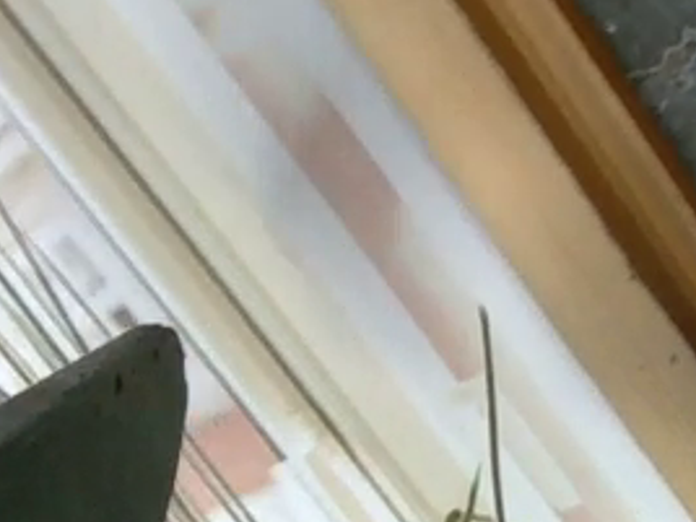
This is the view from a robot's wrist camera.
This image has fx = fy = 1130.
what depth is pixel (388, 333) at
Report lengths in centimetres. The depth is 17.8 centimetres.
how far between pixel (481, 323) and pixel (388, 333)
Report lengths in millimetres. Looks like 16 millimetres.
